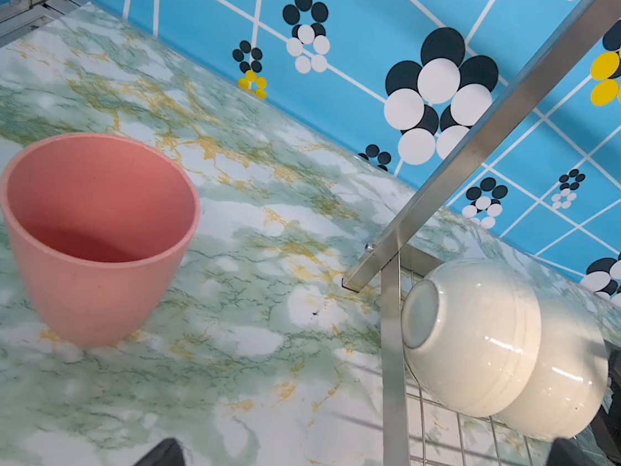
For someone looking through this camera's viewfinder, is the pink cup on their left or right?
left
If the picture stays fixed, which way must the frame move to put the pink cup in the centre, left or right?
left
